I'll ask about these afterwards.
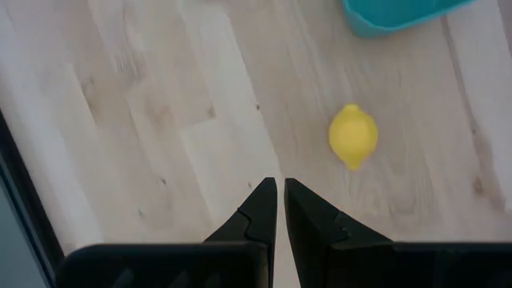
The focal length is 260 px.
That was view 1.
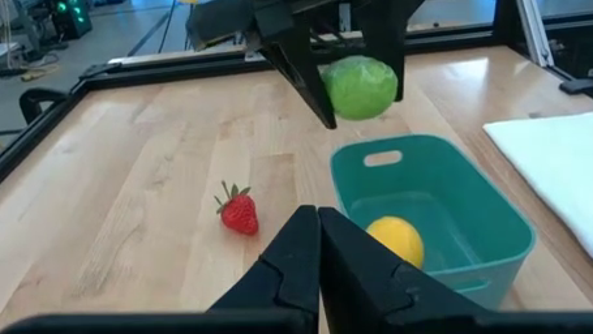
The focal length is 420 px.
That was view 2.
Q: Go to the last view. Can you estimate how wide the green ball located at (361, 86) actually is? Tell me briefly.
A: I'd put it at 4.5 centimeters.
